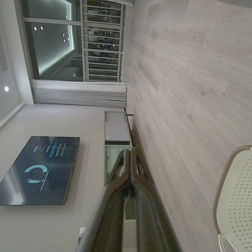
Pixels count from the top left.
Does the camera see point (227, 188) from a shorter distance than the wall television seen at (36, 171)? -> yes
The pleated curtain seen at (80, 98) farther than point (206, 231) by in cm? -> about 333.3 centimetres
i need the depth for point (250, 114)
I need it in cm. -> about 59.5 centimetres
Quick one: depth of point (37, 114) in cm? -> about 367.5 centimetres
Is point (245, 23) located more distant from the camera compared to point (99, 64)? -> no
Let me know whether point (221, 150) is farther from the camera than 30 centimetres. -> yes
